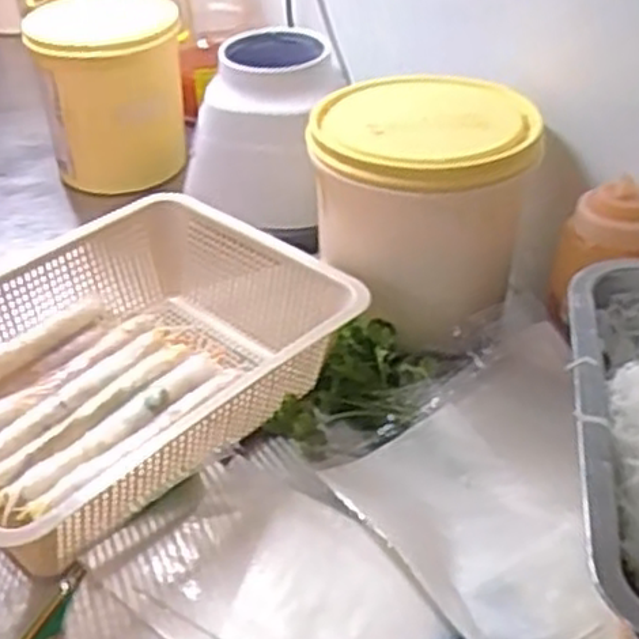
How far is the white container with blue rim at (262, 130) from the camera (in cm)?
92.4
